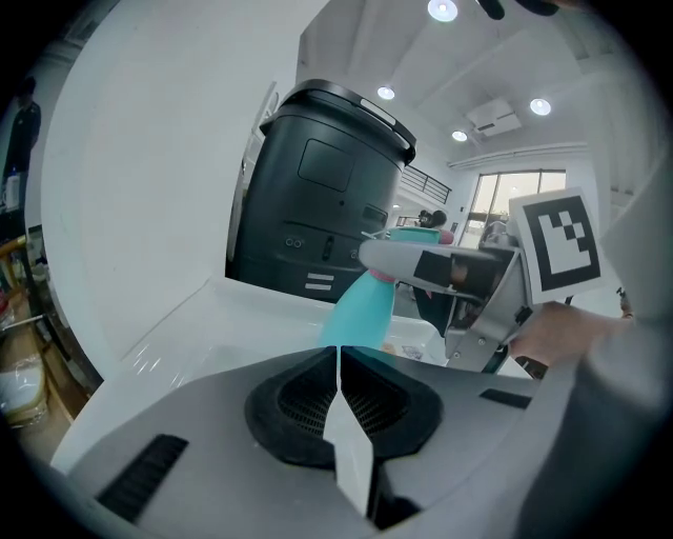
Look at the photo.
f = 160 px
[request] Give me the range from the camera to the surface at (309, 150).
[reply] 38.6 centimeters
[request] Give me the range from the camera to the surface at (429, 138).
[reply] 416.6 centimeters
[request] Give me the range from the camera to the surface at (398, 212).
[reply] 538.9 centimeters
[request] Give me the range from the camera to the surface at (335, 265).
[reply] 55.0 centimeters
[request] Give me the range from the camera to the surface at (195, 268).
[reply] 18.5 centimeters
